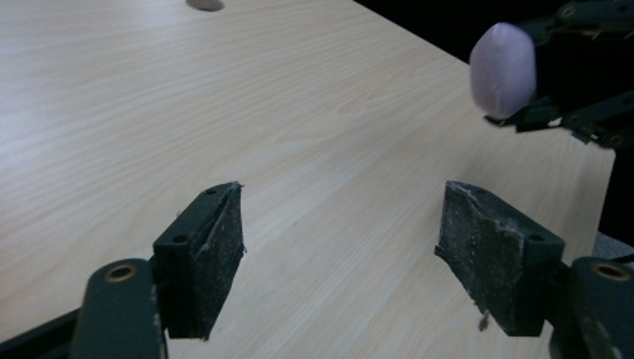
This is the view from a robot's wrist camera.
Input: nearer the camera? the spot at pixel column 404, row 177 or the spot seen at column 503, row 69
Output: spot seen at column 503, row 69
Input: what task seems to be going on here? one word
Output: Handover
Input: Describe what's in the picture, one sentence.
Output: An open black two-jaw gripper is over a light wood-grain tabletop, while another black gripper at the upper right holds a pale purple rounded object near the table's edge.
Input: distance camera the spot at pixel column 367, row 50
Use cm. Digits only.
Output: 46.6
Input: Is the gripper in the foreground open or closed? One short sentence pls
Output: The gripper is open.
